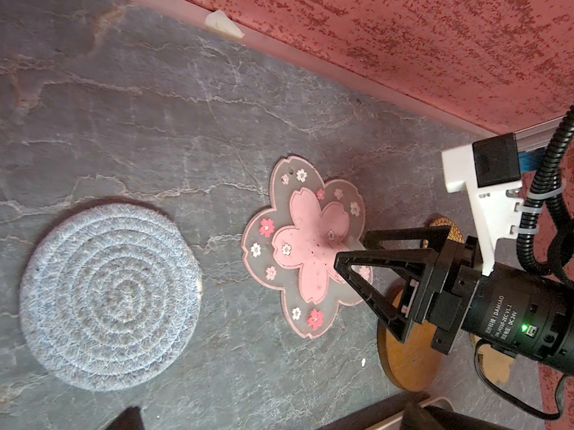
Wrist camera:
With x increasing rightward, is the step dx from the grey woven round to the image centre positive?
yes

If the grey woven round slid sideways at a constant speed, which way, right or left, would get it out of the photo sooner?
left

